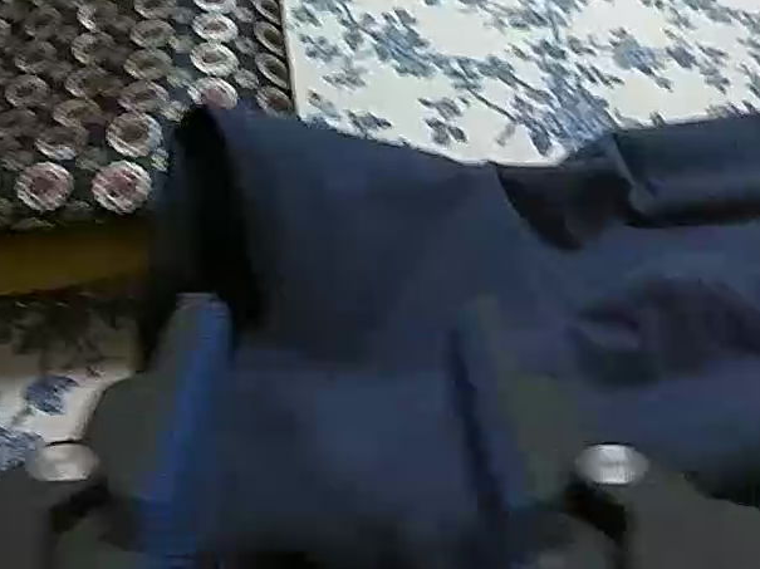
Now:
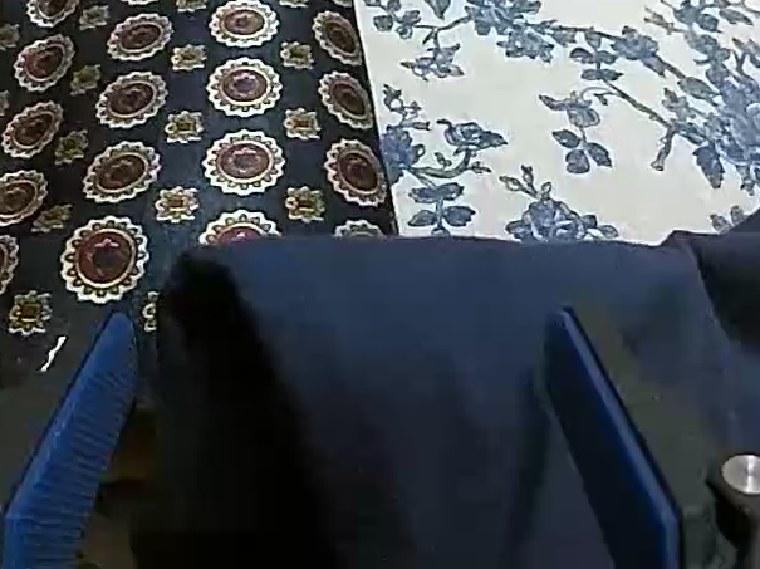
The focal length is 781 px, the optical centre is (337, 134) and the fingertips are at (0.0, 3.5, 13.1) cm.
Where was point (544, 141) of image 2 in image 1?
[418, 125]
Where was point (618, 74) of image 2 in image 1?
[480, 86]
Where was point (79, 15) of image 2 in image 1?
[114, 22]
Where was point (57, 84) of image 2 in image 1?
[102, 59]
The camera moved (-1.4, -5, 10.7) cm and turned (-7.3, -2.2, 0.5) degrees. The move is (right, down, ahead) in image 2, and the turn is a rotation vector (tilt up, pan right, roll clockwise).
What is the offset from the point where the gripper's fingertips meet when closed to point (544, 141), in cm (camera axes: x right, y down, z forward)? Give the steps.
Match in image 1: (418, 125)
Lens distortion: small
With the camera's turn undone = (418, 125) rotated by (7.3, 2.2, -0.5) degrees = (449, 24)
Disparity in y = 24 - 141 = -117 px
Pixels from centre = 24 - 134 = -110 px
Depth = (focal length × move down - pixels from centre × move ahead) / disparity = (781 × (-5) - (-110) × 10.7) / (-117) = (-3905 - (-1177)) / (-117) = -2728 / (-117) = 23.3 cm
Right of the camera ≈ 6.3 cm
Down from the camera ≈ 0.2 cm
Offset = (right, down, depth) - fingertips = (6.3, 0.2, 23.3) - (0.0, 3.5, 13.1) = (6.3, -3.3, 10.2) cm
Between the fingers? no
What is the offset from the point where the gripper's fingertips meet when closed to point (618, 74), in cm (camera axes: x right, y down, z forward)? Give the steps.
Match in image 1: (480, 86)
Lens distortion: too large to triangulate
Estimated depth ≈ 25.5 cm
Right of the camera ≈ 9.7 cm
Down from the camera ≈ -2.1 cm
Offset = (right, down, depth) - fingertips = (9.7, -2.1, 25.5) - (0.0, 3.5, 13.1) = (9.7, -5.6, 12.4) cm
Between the fingers? no
